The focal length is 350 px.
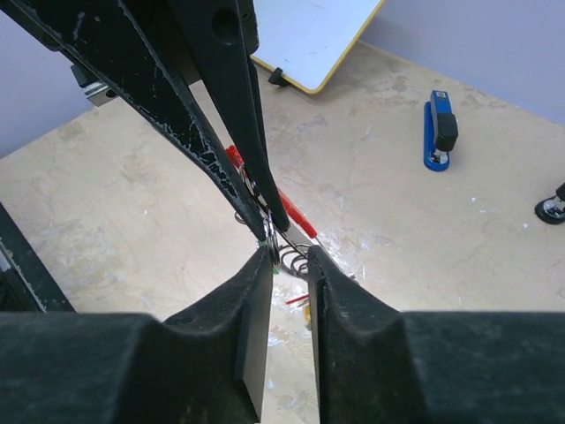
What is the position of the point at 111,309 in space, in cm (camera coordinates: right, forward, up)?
(-21.6, 42.1, -11.4)

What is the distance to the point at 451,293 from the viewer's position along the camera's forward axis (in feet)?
1.342

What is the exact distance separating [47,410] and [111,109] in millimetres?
717

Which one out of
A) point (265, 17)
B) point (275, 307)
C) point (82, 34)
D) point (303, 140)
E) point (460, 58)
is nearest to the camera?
point (82, 34)

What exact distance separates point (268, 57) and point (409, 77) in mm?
265

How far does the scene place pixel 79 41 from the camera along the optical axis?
8.5 cm

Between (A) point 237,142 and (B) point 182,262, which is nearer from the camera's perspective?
(A) point 237,142

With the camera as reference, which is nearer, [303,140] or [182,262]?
[182,262]

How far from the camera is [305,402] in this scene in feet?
1.160

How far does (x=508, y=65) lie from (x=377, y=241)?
1.275 ft

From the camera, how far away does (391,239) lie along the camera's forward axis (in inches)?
17.88

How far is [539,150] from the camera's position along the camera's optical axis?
1.736ft

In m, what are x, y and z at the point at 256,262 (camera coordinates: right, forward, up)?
(-0.011, 0.122, -0.016)

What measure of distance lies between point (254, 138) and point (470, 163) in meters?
0.498

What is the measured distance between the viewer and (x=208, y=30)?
3.72 inches

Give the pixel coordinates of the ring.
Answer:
(274,240)

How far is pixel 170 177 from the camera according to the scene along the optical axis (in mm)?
537

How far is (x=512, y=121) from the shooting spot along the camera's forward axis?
0.568 m
